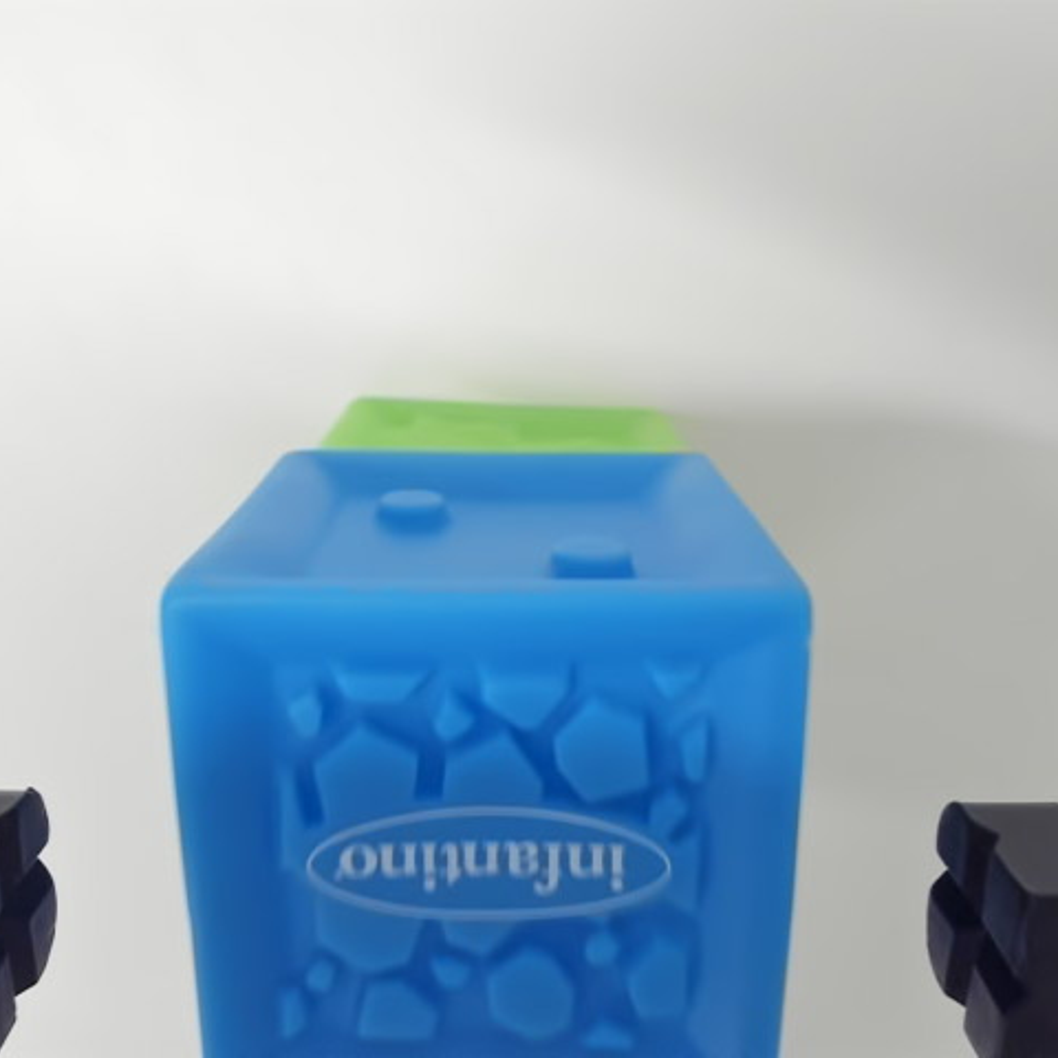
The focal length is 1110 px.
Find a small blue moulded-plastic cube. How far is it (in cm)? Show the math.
Pixel: (490, 693)
Endpoints: (175, 754), (801, 754)
Size in pixels = 801 − 175 = 626 px
Real size ≈ 5.3 cm
Distance from the camera = focal length × real size / size in pixels = 1110 × 5.3 / 626 = 9.4 cm
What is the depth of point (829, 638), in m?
0.201
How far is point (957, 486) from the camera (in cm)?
19.3
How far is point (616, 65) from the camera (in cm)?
17.4
